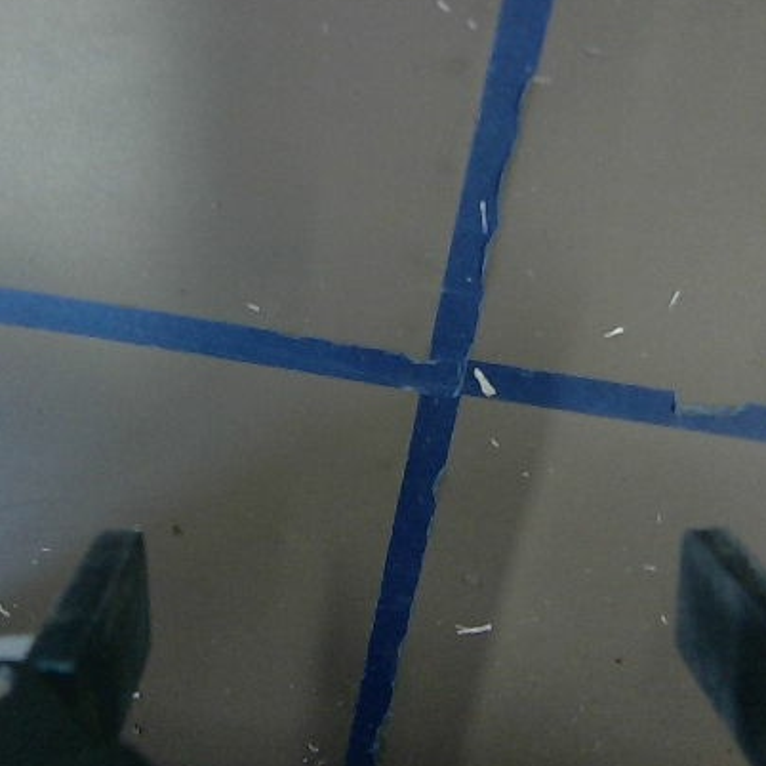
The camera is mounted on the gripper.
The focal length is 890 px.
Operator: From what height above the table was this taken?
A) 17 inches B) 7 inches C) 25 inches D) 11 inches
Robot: B)
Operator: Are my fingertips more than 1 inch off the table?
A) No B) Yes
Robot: B)
